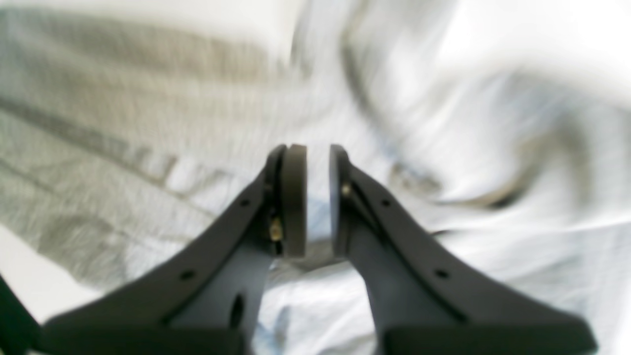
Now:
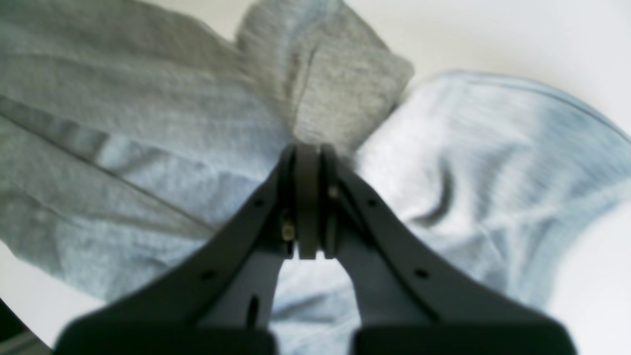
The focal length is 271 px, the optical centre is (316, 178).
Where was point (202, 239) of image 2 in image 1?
hidden
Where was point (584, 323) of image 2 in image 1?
out of view
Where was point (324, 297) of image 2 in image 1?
hidden
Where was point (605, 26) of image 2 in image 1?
out of view
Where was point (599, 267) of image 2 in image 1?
out of view
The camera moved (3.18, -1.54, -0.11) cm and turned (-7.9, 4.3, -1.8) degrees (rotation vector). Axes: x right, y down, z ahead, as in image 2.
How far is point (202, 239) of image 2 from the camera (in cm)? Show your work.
In image 1: hidden, so can't triangulate
Depth ≈ 19.6 cm
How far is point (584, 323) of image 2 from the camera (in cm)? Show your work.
In image 1: out of view, so can't triangulate
Depth ≈ 19.1 cm
